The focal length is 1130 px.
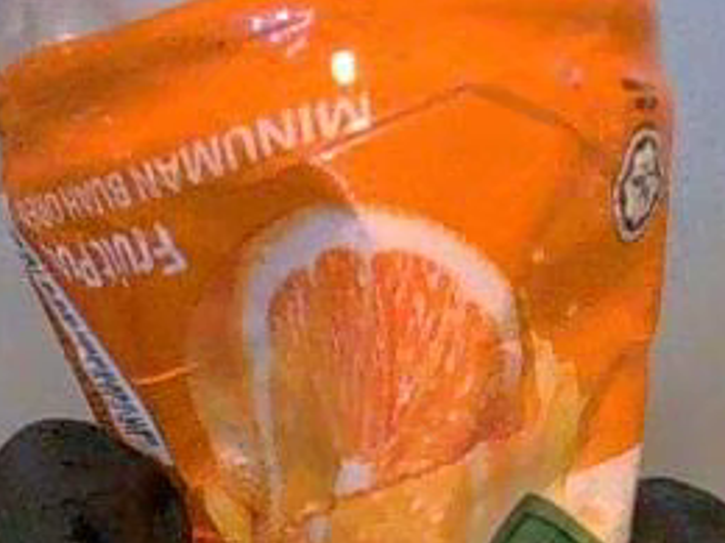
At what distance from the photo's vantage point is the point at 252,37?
6.6 cm

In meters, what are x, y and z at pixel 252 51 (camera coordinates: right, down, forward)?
(-0.006, -0.012, 0.066)

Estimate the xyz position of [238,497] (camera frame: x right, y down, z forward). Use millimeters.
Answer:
(-8, 14, 70)

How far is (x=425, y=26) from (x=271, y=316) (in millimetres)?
19

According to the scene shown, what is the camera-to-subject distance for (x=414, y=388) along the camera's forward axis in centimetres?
6.5

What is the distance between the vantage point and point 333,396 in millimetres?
66

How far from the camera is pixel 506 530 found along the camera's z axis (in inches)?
2.67

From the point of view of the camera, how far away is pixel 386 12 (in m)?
0.07

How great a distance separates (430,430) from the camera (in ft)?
0.21

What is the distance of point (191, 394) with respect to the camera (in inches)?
2.79

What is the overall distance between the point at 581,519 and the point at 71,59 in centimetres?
4.3

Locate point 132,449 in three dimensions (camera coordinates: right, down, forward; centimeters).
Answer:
(-1.6, 1.3, 7.7)

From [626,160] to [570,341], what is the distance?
0.038 feet

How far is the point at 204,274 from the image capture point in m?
0.07

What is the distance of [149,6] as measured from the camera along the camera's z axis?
0.07 metres
